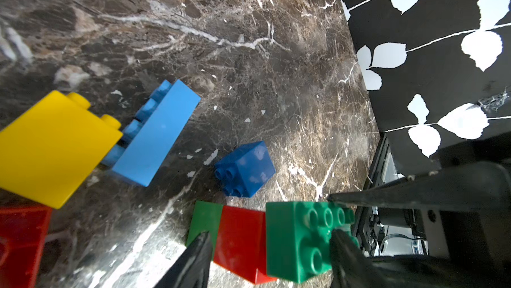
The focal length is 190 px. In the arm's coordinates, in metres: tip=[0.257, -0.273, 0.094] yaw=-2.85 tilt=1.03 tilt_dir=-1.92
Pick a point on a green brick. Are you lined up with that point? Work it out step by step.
Green brick: pixel (301, 223)
Spot straight below the gripper: (267, 238)
Offset right in the picture ≈ 0.007 m
Offset up in the picture ≈ 0.007 m
Picture right, in the arm's axes = (cos(yaw), sin(yaw)) = (cos(-2.85), sin(-2.85)) = (-0.958, -0.287)
Picture up, in the arm's axes = (-sin(yaw), cos(yaw)) = (0.287, -0.958)
Move = offset right × picture right + offset up × picture up = 0.007 × (-0.958, -0.287) + 0.007 × (0.287, -0.958) = (-0.005, -0.009) m
Goal = tip + move = (0.257, -0.273) + (-0.005, -0.009) = (0.252, -0.282) m
Distance to move = √((-0.005)² + (-0.009)²) = 0.010 m
Lined up (within 0.02 m)? 0.010 < 0.02, so yes
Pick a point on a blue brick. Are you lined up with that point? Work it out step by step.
Blue brick: pixel (244, 169)
Spot straight below the gripper: (267, 238)
Offset right in the picture ≈ 0.025 m, ignoring height (the point only appears left of the landing spot because of the viewpoint)
Offset up in the picture ≈ 0.037 m
Picture right, in the arm's axes = (cos(yaw), sin(yaw)) = (cos(-2.85), sin(-2.85)) = (-0.958, -0.287)
Picture up, in the arm's axes = (-sin(yaw), cos(yaw)) = (0.287, -0.958)
Move = offset right × picture right + offset up × picture up = 0.025 × (-0.958, -0.287) + 0.037 × (0.287, -0.958) = (-0.013, -0.043) m
Goal = tip + move = (0.257, -0.273) + (-0.013, -0.043) = (0.244, -0.316) m
Distance to move = √((-0.013)² + (-0.043)²) = 0.045 m
Lined up (within 0.02 m)? 0.045 ≥ 0.02, so no
